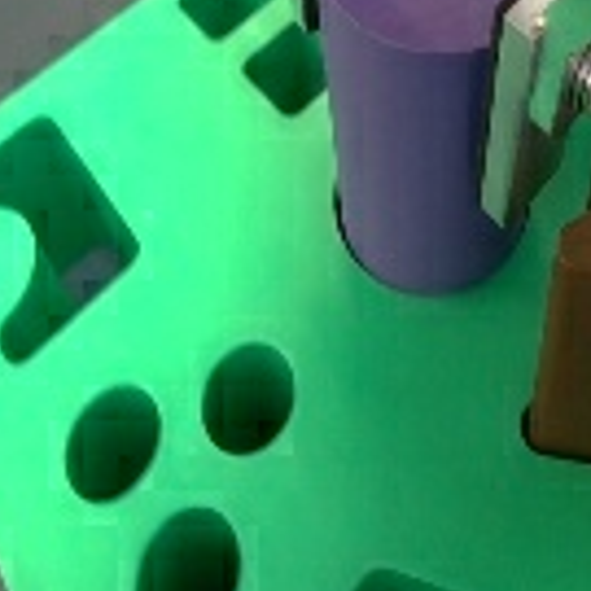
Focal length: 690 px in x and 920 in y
Depth to the spot at pixel (x=369, y=466), please. Answer in cm. Answer in JSON. Answer: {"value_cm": 15.2}
Which is further off, the spot at pixel (x=159, y=111) or the spot at pixel (x=80, y=216)? Answer in JSON. Answer: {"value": "spot at pixel (x=80, y=216)"}
How far is the spot at pixel (x=352, y=286) from me, looking through this camera in cm? Answer in JSON. Answer: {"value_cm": 17.2}
How far does the camera sit from the spot at pixel (x=67, y=409) in cm? Answer in JSON. Answer: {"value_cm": 17.2}
How far away from the viewer does the spot at pixel (x=28, y=116) sit in cm? Answer in JSON. Answer: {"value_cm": 22.1}
Give the 3D distance separating the spot at pixel (x=352, y=286) and the spot at pixel (x=67, y=409). Answer in cm. Answer in JSON. Answer: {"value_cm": 7.1}
So how far away from us is the spot at pixel (x=186, y=501) in this picture in cm? Answer in JSON. Answer: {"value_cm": 15.6}
